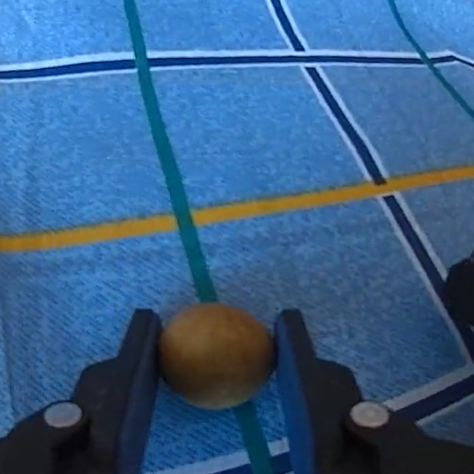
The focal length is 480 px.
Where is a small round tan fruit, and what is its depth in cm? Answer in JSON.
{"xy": [214, 352], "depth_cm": 10.5}
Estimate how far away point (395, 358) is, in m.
0.131
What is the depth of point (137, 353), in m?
0.099
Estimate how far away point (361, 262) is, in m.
0.153
